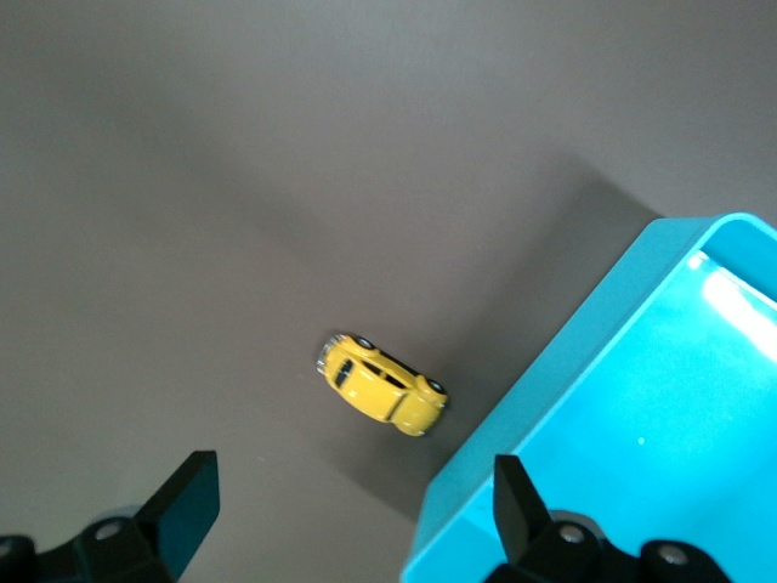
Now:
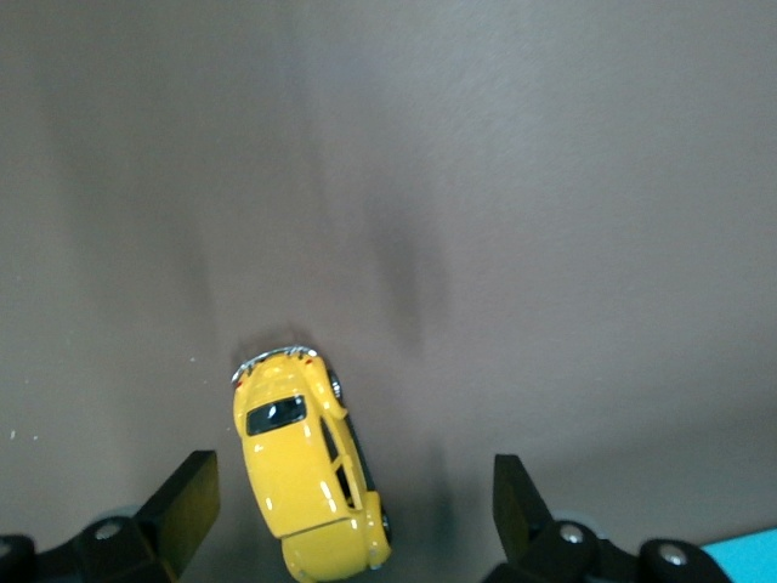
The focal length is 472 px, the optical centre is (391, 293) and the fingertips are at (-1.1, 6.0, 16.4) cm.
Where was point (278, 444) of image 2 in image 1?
[357, 385]
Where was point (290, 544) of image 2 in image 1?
[396, 421]
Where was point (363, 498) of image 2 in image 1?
[412, 381]
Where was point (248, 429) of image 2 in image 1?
[339, 387]
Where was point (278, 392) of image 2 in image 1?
[338, 363]
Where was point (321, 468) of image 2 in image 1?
[377, 382]
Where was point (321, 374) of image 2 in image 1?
[351, 343]
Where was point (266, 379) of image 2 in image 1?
[331, 361]
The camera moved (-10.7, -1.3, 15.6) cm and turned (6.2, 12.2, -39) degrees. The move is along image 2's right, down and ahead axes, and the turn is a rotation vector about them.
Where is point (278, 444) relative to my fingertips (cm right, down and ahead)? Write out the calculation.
Match in image 1: (357, 385)
Lens distortion: small
With the camera's turn undone = (357, 385) rotated by (-6.2, -12.2, 39) degrees = (186, 361)
Disparity in x = 186 − 278 = -92 px
Pixels from centre = 186 − 391 = -205 px
Depth = (focal length × move right − pixels from centre × move ahead) ÷ disparity = (472 × (-10.7) − (-205) × 15.6) ÷ (-92) = (-5050.4 − (-3198)) ÷ (-92) = -1852.4 ÷ (-92) = 20.1 cm
Right of the camera = (x − centre x) × depth ÷ focal length = (278 − 391) × 20.1 ÷ 472 = -4.8 cm
Down from the camera = (y − centre y) × depth ÷ focal length = (444 − 293) × 20.1 ÷ 472 = 6.4 cm
Offset = (right, down, depth) − fingertips = (-4.8, 6.4, 20.1) − (-1.1, 6.0, 16.4) = (-3.7, 0.4, 3.7) cm
If I closed now, would that point be between the fingertips? no
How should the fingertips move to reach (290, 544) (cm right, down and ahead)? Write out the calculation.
Match in image 1: (396, 421)
Lens distortion: small
With the camera's turn undone = (396, 421) rotated by (-6.2, -12.2, 39) degrees = (194, 418)
Disparity in y = 418 − 544 = -126 px
Pixels from centre = 418 − 293 = 125 px
Depth = (focal length × move down − pixels from centre × move ahead) ÷ disparity = (472 × (-1.3) − 125 × 15.6) ÷ (-126) = (-613.6 − 1950) ÷ (-126) = -2563.6 ÷ (-126) = 20.3 cm
Right of the camera = (x − centre x) × depth ÷ focal length = (290 − 391) × 20.3 ÷ 472 = -4.3 cm
Down from the camera = (y − centre y) × depth ÷ focal length = (544 − 293) × 20.3 ÷ 472 = 10.8 cm
Offset = (right, down, depth) − fingertips = (-4.3, 10.8, 20.3) − (-1.1, 6.0, 16.4) = (-3.2, 4.8, 3.9) cm
If I closed now, would that point be between the fingertips? no
